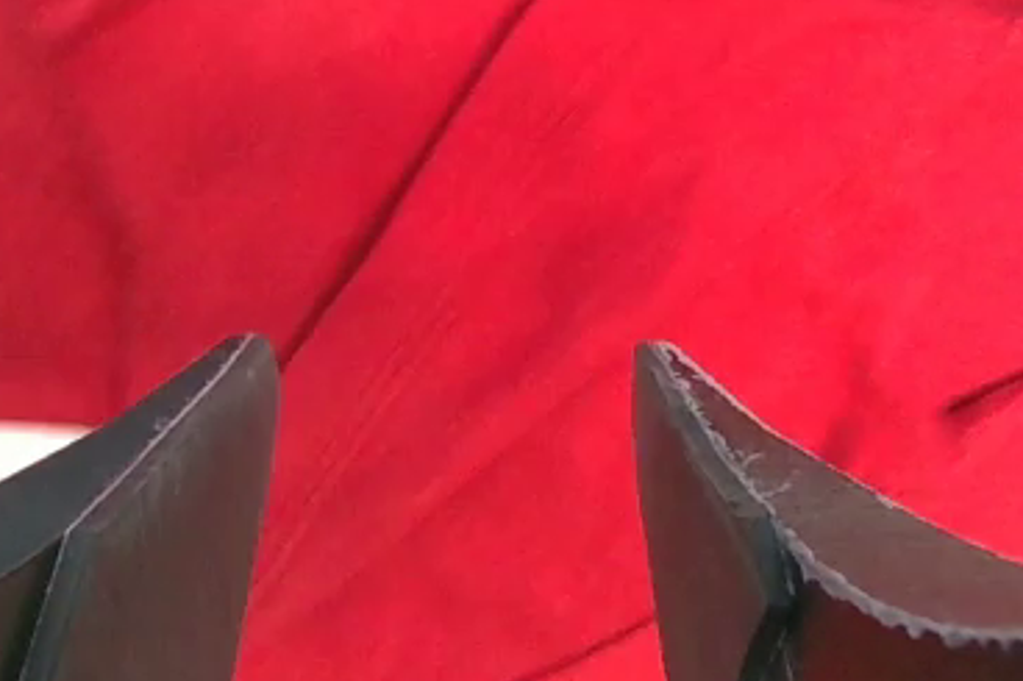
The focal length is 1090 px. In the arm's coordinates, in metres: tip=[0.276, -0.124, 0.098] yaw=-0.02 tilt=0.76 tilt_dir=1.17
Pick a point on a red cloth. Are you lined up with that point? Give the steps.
Red cloth: pixel (154, 12)
Going straight down, the gripper lands at: (331, 242)
Error right in the picture ≈ -0.034 m
Error up in the picture ≈ 0.047 m
Picture right, in the arm's axes = (cos(yaw), sin(yaw)) = (cos(-0.02), sin(-0.02)) = (1.000, -0.020)
Picture up, in the arm's axes = (-sin(yaw), cos(yaw)) = (0.020, 1.000)
Move = error right × picture right + error up × picture up = -0.034 × (1.000, -0.020) + 0.047 × (0.020, 1.000) = (-0.033, 0.048) m
New position = tip + move = (0.276, -0.124) + (-0.033, 0.048) = (0.243, -0.076) m
Distance to move = √((-0.033)² + 0.048²) = 0.058 m
Lined up (within 0.02 m)? 0.058 ≥ 0.02, so no
